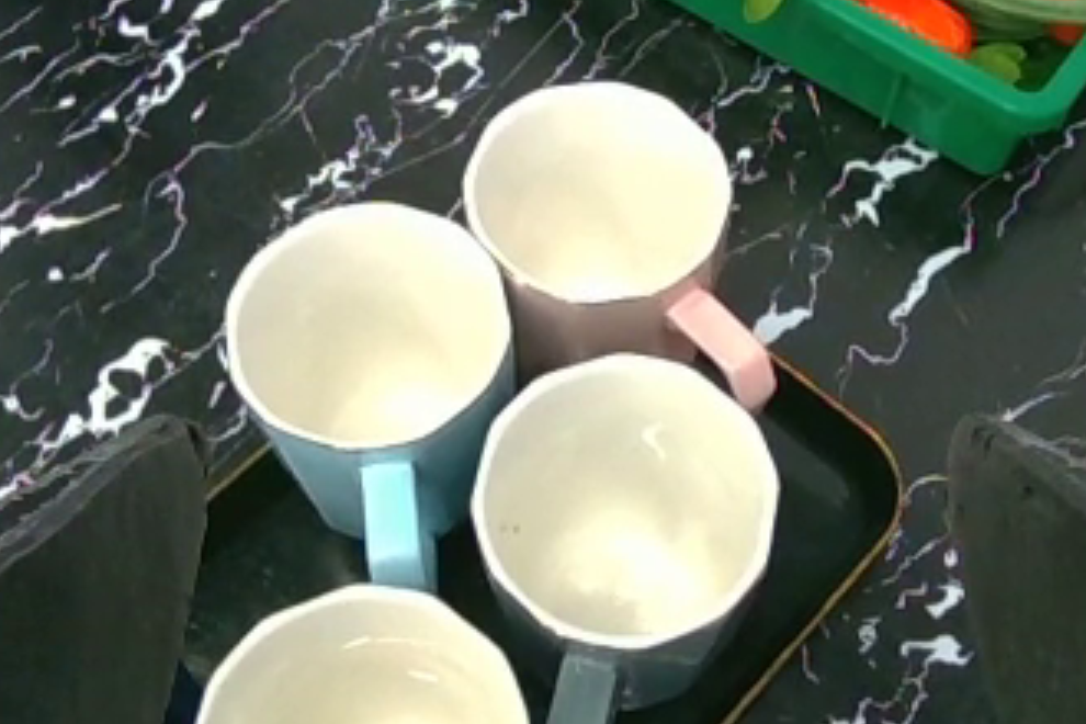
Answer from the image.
**Is the light blue cup seen at (366,324) narrower than a width of 4 centimeters?**
nope

**Up or down: where is the pink-handled cup seen at (600,192) in the image relative to the light blue cup seen at (366,324)?**
up

**right or left: where does the light blue cup seen at (366,324) have to go to get to the pink-handled cup seen at (600,192)?**
right

